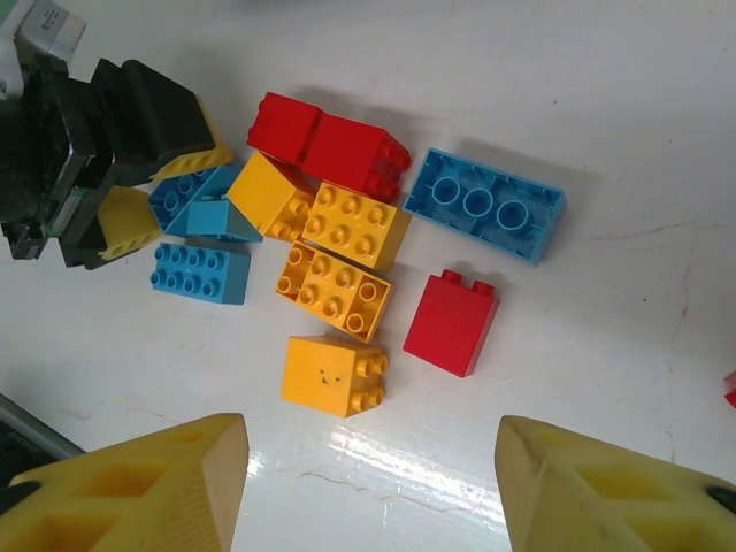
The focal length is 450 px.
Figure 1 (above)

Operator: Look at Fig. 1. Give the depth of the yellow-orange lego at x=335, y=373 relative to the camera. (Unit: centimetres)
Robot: 21.0 centimetres
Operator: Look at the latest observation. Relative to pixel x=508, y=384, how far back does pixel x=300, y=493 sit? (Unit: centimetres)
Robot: 4.6 centimetres
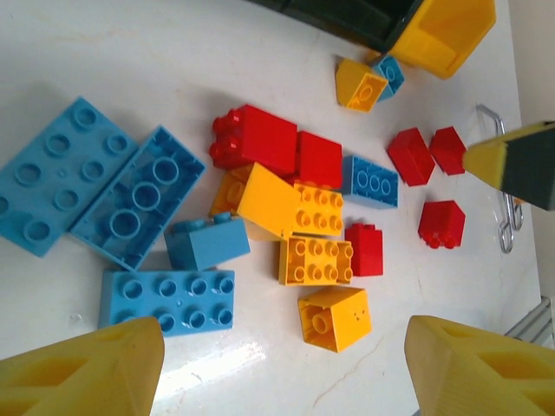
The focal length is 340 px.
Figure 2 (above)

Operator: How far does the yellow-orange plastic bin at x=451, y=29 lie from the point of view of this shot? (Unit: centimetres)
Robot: 35.6 centimetres
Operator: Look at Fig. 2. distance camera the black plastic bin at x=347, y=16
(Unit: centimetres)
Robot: 25.2 centimetres
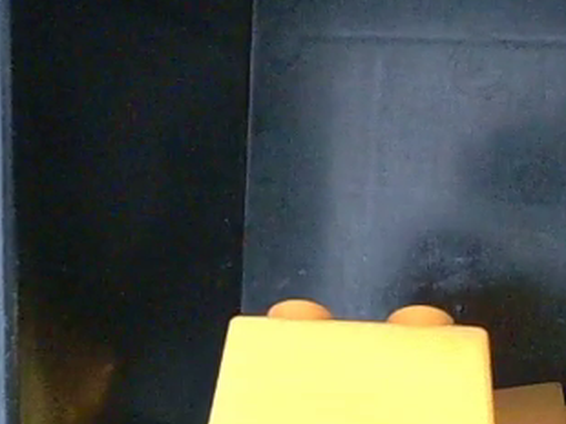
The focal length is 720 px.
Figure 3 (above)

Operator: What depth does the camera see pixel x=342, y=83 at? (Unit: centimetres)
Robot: 15.3 centimetres
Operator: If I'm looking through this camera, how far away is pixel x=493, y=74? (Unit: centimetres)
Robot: 14.3 centimetres
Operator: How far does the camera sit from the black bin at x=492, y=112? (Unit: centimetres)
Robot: 14.3 centimetres
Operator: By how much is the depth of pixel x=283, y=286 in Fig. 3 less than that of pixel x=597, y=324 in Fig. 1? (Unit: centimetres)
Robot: 3.1 centimetres
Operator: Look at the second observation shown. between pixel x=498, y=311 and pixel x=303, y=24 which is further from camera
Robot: pixel x=498, y=311
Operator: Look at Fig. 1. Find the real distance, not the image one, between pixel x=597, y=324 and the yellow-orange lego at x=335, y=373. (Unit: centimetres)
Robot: 11.6 centimetres
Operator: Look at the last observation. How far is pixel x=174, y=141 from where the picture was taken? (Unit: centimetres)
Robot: 13.1 centimetres
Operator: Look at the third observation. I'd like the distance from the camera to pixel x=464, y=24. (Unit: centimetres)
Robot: 14.4 centimetres
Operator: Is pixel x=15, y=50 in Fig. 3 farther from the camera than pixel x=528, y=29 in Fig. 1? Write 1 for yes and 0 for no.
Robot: 0
